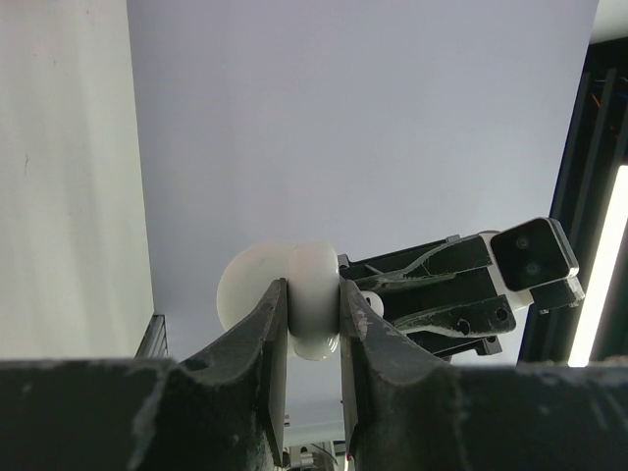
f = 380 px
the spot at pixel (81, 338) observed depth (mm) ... 382
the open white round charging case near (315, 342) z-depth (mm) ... 140
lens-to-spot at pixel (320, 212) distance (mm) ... 806
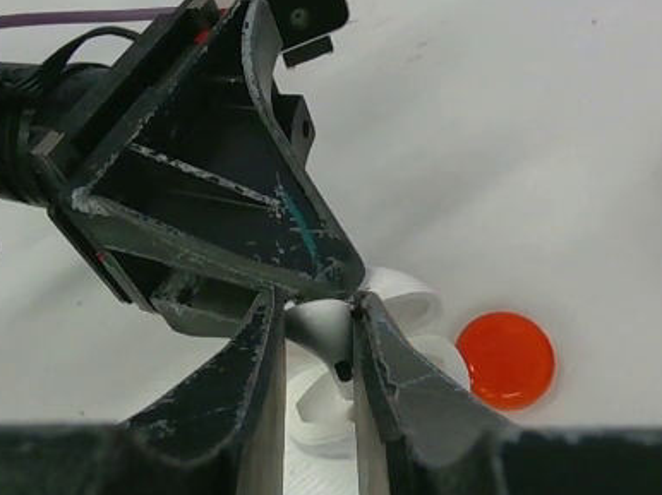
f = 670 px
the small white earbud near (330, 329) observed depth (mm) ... 144
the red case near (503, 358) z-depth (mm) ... 327
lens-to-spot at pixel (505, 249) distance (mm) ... 374
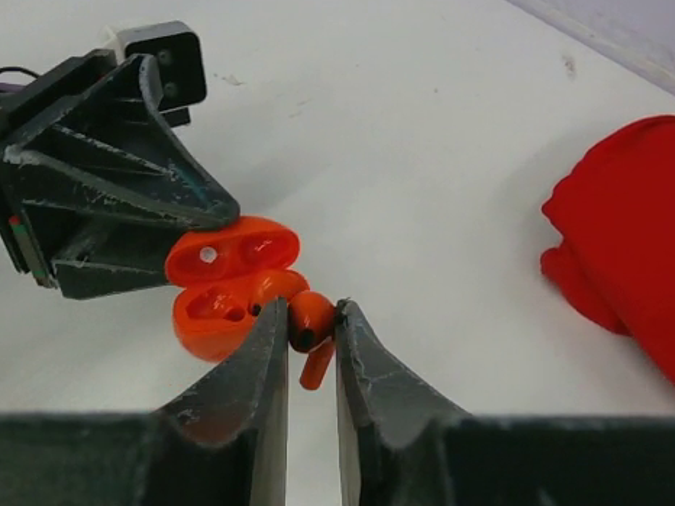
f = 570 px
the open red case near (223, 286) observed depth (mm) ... 191
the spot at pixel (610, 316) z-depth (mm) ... 353
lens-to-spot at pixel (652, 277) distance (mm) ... 322
